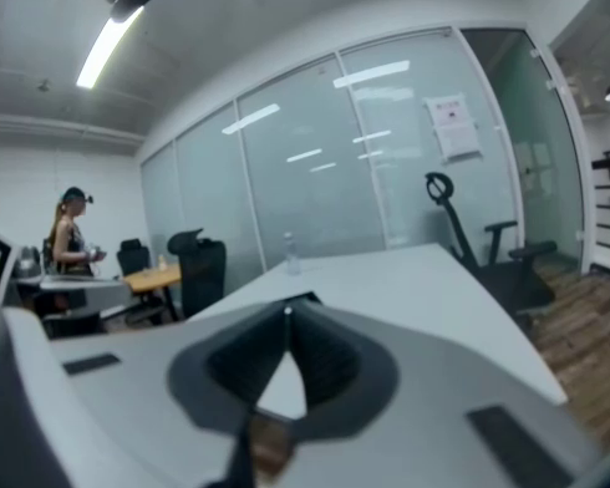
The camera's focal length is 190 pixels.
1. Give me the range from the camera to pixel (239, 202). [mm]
Maybe 1731 millimeters.
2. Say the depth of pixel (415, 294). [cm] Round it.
The depth is 57 centimeters.
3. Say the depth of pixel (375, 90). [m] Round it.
1.11 meters.
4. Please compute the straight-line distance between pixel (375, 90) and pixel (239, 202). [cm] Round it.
Best guess: 156 centimeters.
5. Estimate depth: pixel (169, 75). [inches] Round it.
I'd estimate 68 inches.
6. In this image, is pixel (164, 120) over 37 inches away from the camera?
yep
